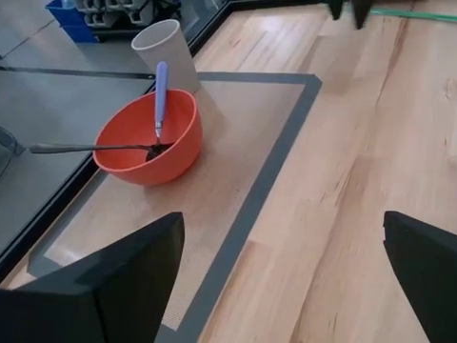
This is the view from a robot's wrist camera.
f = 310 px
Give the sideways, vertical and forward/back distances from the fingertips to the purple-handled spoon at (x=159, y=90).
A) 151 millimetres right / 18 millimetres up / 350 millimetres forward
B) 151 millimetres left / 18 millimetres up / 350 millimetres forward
B)
